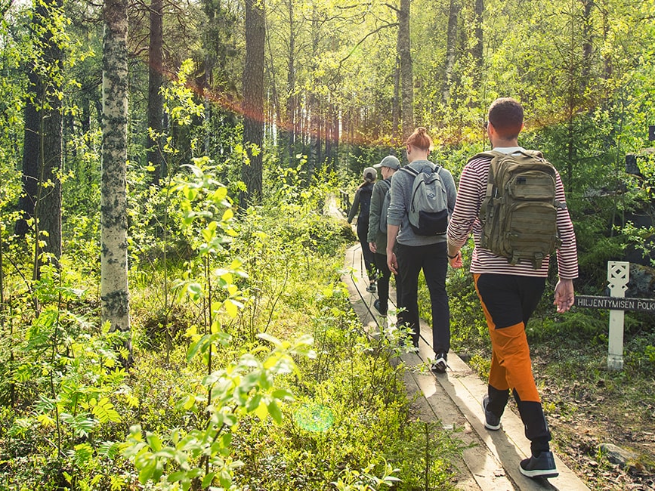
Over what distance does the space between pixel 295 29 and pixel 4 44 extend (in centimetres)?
2478

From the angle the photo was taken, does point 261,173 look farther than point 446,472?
Yes

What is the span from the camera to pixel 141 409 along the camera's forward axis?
3.84 m

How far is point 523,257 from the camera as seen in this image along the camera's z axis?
3234 millimetres

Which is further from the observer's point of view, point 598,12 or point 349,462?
point 598,12

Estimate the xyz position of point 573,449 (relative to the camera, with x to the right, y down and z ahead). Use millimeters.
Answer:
(1616, 1330, 3822)

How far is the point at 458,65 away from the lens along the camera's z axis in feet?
50.4

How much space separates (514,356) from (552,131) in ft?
14.0

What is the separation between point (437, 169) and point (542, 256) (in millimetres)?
1844

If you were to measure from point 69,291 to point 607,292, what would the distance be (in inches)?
168

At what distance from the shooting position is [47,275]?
332 cm

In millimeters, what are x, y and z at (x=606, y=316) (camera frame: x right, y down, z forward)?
(2945, 742, 6146)

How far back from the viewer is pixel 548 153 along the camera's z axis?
6658 mm

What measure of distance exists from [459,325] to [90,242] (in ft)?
14.0

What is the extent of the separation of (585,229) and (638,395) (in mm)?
2205

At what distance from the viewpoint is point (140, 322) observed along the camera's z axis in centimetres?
611

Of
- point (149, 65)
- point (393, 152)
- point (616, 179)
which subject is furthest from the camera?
point (393, 152)

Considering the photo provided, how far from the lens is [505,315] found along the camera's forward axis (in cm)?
327

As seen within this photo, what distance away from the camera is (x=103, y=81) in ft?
15.2

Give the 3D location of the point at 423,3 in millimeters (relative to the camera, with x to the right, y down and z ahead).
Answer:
(3921, -9799, 23869)

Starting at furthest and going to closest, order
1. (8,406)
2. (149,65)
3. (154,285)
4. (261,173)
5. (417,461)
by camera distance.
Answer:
(261,173) → (149,65) → (154,285) → (8,406) → (417,461)

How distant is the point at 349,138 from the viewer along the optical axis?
43.9 meters
